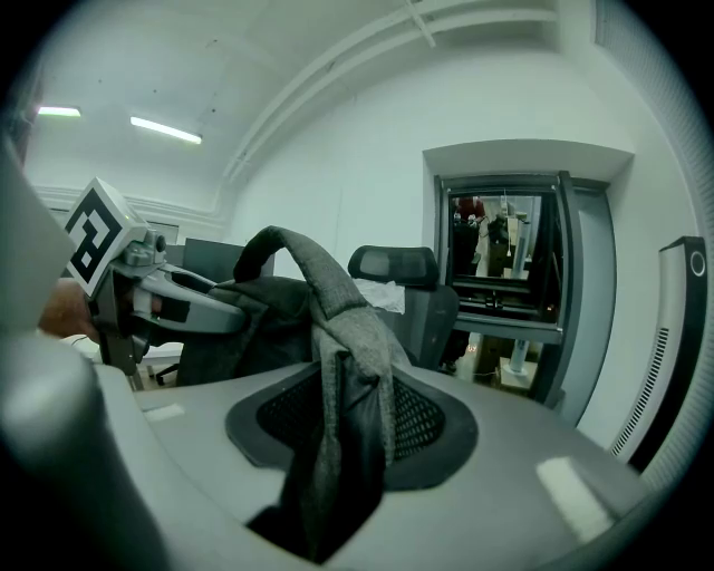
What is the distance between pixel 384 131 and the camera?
3.159ft

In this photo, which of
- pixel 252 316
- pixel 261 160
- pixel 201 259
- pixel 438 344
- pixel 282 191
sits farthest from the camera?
pixel 261 160

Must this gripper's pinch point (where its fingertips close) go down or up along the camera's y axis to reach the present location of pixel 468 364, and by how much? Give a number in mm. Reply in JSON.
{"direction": "down", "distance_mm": 1123}

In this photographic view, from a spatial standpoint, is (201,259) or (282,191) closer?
(201,259)

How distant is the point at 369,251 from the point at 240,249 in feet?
3.28

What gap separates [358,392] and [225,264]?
135.6 centimetres

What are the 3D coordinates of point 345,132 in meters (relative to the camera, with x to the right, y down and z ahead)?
(-0.089, -1.323, 1.213)

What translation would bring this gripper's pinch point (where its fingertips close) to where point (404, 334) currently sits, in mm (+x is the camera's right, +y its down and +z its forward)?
(200, 156, 528)

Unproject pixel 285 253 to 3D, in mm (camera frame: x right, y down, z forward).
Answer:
(-719, -280, 1645)

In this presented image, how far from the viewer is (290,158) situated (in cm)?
178.5

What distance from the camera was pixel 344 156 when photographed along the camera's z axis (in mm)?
1192

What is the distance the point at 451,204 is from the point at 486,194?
0.826ft

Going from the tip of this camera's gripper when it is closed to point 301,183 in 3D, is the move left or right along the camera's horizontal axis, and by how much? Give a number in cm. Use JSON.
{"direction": "left", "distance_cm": 54.3}

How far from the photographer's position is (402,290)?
0.66 metres

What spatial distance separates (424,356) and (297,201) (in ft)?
5.57

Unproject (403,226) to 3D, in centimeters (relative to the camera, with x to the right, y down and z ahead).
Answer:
(25.7, -29.0, 86.5)

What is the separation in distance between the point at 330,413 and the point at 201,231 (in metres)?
4.48

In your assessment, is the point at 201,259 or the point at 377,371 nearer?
the point at 377,371

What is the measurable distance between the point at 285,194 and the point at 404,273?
176.0 centimetres

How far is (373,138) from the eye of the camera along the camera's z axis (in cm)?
101.9

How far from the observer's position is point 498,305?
3.468 feet

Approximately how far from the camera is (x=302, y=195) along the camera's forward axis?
59.61 inches

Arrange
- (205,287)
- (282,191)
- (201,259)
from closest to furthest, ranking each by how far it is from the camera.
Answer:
(205,287) → (201,259) → (282,191)

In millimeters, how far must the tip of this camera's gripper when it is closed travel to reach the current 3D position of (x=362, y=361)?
23

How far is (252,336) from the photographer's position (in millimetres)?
124

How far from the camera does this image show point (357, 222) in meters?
1.07

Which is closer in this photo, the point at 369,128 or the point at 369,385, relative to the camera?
the point at 369,385
